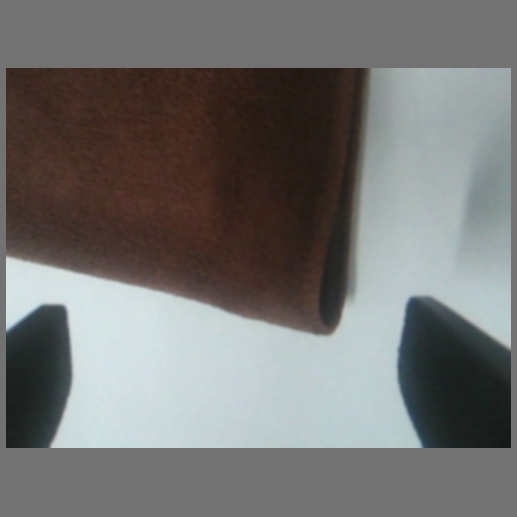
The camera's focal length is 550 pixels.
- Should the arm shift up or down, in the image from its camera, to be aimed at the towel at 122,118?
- Judging by the wrist camera, the tool tip reaches alignment with the towel at 122,118 by moving up.
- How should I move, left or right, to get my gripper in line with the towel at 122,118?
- Relative to the end effector, the towel at 122,118 falls on the left.
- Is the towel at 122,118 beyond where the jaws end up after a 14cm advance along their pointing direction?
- No.
